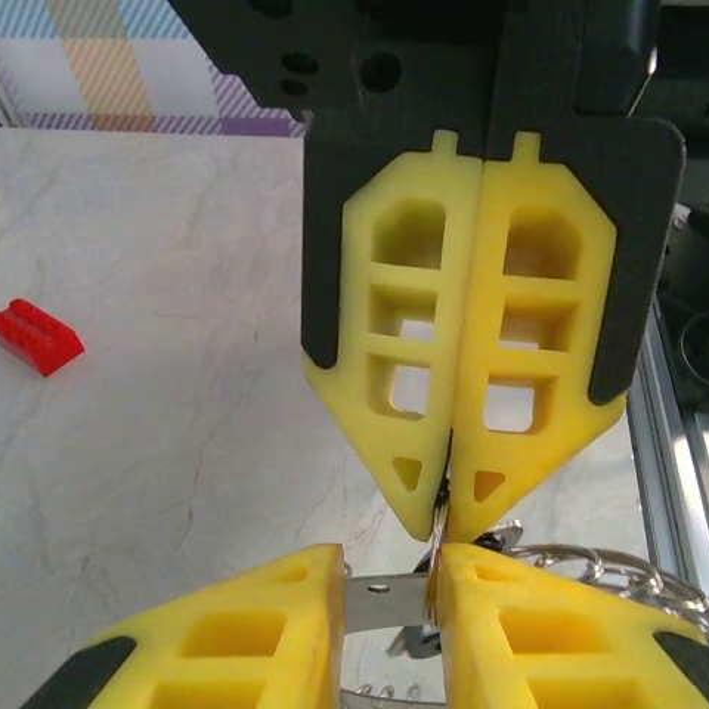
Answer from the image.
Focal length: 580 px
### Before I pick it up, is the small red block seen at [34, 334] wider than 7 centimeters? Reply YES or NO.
NO

